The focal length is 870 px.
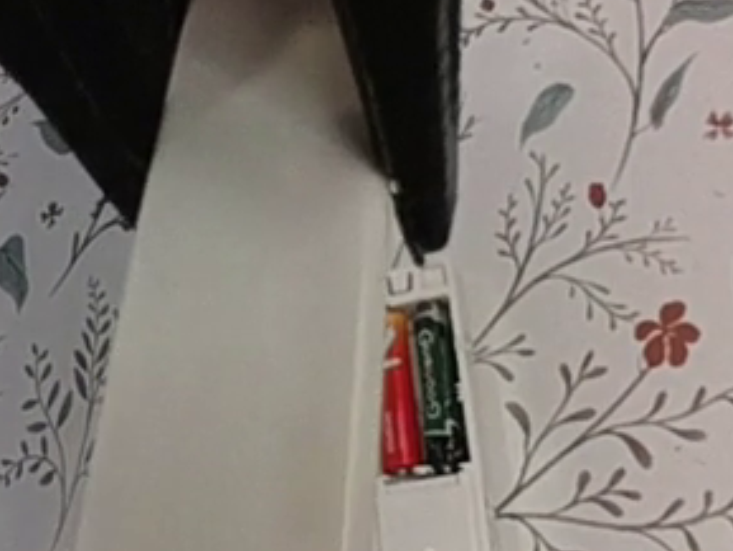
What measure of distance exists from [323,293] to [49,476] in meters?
0.215

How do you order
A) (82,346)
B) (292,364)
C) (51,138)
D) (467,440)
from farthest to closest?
(51,138) > (82,346) > (467,440) > (292,364)

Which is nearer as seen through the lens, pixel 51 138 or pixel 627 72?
pixel 627 72

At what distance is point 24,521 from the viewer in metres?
0.262

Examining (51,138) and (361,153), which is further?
(51,138)

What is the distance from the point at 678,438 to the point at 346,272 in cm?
15.6

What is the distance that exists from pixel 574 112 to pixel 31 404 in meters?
0.205

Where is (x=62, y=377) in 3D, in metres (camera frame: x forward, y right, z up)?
(0.282, -0.104, -0.035)

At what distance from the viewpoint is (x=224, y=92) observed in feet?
0.329

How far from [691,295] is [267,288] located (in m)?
0.172

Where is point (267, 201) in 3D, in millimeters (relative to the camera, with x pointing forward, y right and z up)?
(93, -11, 8)

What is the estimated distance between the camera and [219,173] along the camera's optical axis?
0.095 metres

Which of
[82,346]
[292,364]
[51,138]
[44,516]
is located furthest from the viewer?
[51,138]

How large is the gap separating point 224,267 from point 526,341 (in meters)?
0.161

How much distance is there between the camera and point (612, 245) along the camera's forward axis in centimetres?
24.1

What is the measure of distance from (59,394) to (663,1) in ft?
0.798

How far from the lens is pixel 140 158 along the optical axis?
3.90 inches

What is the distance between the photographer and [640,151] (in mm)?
251

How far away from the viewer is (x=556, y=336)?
23.5cm

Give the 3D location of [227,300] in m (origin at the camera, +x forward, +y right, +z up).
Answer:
(0.087, -0.014, -0.003)

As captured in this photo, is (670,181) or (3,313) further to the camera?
(3,313)

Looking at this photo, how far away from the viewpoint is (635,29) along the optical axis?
0.269 m

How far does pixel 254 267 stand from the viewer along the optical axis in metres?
0.089
